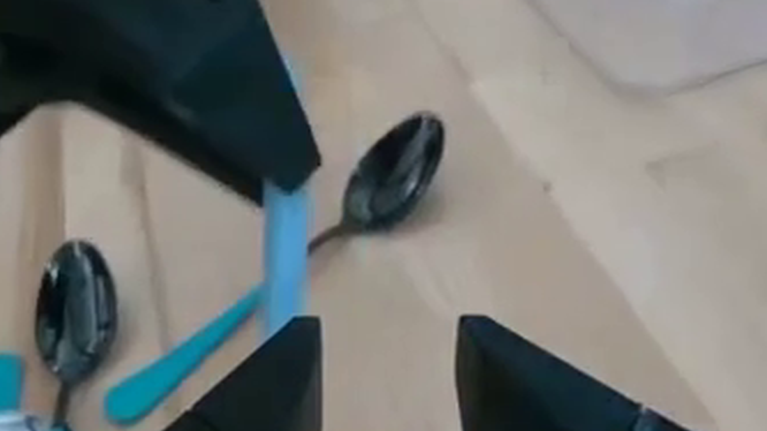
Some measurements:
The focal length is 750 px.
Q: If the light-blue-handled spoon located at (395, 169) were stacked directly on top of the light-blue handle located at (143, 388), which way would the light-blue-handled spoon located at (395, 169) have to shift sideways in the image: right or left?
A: left
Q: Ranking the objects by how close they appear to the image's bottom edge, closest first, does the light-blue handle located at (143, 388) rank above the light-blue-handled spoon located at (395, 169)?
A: yes
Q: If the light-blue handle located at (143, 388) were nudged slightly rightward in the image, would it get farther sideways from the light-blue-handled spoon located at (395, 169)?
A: no
